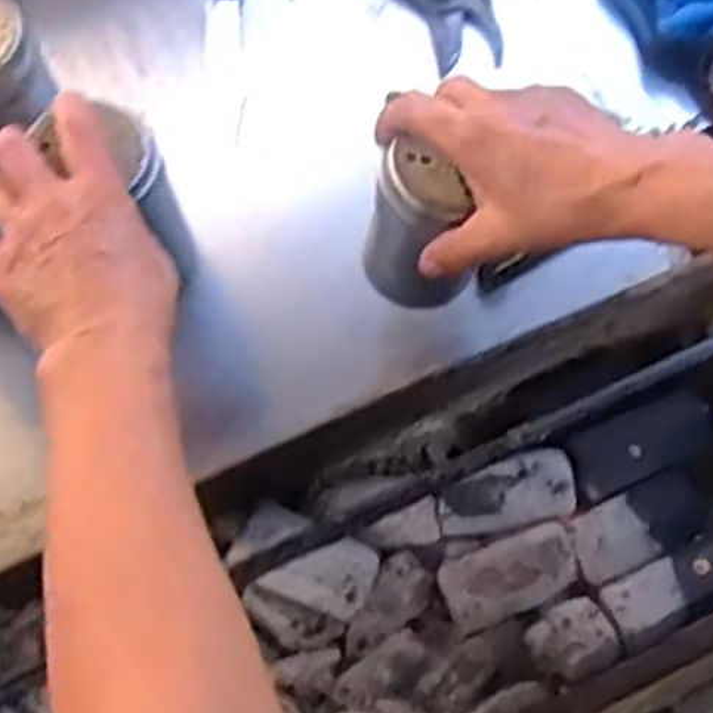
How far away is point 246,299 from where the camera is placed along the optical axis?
0.675 metres

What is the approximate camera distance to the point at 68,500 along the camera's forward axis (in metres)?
0.397

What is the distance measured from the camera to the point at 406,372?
657 mm

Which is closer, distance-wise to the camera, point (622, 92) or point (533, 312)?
point (533, 312)

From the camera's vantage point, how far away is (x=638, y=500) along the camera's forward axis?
2.002ft

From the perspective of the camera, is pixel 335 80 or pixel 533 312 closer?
pixel 533 312

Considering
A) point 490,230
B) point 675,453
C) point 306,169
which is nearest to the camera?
point 490,230

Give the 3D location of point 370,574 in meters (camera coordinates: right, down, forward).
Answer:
(0.009, 0.129, 0.615)

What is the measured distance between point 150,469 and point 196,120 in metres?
0.354

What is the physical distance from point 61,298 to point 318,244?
0.242 meters

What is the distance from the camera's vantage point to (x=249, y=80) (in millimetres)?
712

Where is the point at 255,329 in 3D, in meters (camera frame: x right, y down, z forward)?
(-0.062, -0.017, 0.665)

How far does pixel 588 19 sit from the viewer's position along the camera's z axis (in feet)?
2.404

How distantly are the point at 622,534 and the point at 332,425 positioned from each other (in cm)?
18.5

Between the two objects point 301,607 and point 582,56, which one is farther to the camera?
point 582,56

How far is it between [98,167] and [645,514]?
361 millimetres

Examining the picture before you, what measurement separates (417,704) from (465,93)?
348 millimetres

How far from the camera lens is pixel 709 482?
63.0 centimetres

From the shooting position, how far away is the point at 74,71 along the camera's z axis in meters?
0.687

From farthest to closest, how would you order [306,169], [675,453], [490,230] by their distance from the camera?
1. [306,169]
2. [675,453]
3. [490,230]

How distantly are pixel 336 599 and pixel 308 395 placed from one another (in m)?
0.125

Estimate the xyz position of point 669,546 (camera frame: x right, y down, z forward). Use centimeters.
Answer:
(18.7, 11.3, 60.3)

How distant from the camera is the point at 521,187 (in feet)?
1.529
